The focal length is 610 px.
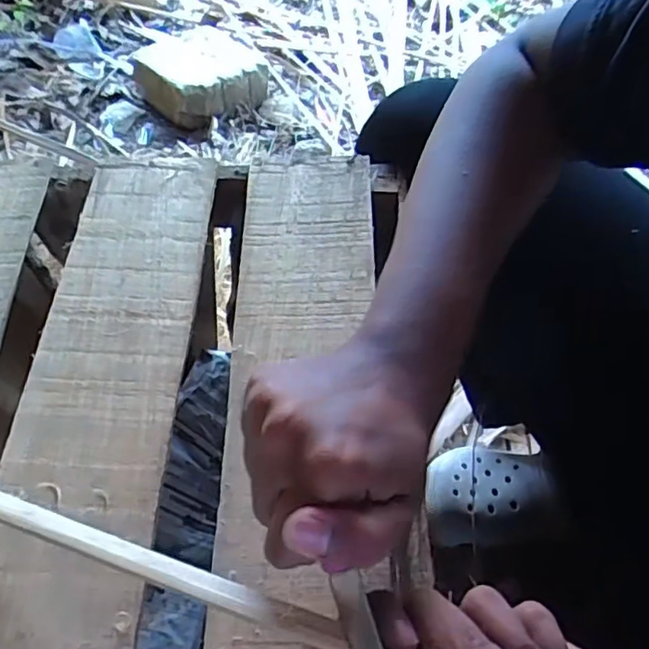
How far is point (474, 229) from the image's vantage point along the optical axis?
336 millimetres

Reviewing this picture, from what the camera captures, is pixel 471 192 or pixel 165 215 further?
pixel 165 215

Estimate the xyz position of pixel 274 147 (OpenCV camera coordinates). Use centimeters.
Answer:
(-9.5, -33.6, 115.8)

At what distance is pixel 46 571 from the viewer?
0.309 m

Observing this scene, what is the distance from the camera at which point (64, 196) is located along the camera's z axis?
1.589 ft

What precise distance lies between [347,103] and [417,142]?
831mm

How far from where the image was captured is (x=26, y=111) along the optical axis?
1.111 meters

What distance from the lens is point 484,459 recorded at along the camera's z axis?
69.1 cm

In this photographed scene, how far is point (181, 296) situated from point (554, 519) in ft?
1.585

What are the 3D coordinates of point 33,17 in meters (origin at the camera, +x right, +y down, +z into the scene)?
(-0.603, -0.636, 1.262)

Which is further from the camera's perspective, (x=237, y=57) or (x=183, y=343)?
(x=237, y=57)

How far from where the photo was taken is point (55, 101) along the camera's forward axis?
1.176 meters

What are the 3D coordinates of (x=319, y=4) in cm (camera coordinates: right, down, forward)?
(-1.2, -78.0, 148.7)

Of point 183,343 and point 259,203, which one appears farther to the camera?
point 259,203

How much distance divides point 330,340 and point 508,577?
407mm

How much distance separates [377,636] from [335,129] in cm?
109.9

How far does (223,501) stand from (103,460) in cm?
7.2

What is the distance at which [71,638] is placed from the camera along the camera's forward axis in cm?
29.3

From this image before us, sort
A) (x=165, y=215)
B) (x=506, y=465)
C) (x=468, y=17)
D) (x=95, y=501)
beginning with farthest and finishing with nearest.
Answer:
(x=468, y=17) > (x=506, y=465) > (x=165, y=215) > (x=95, y=501)

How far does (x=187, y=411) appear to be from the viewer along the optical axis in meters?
0.620

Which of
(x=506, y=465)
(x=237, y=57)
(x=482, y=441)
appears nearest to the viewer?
(x=506, y=465)

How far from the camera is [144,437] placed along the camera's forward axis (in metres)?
0.350

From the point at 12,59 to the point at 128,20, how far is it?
0.264 m
